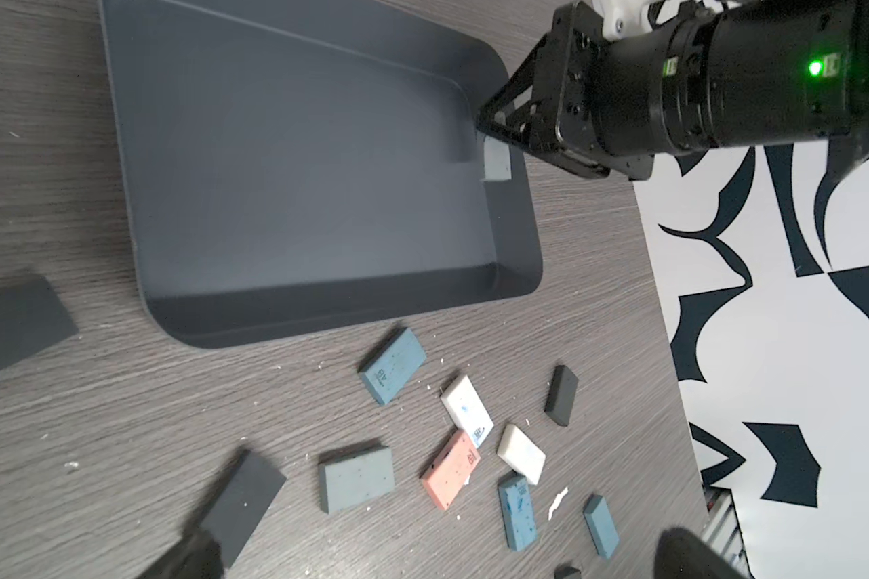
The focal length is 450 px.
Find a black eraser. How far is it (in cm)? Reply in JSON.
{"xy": [560, 402], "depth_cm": 40.5}
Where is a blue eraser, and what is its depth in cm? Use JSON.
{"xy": [397, 362], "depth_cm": 29.4}
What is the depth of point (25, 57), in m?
0.200
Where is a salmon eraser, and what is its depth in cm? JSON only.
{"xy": [447, 475], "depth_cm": 30.8}
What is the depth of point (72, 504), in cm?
18.8
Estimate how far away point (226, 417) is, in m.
0.231
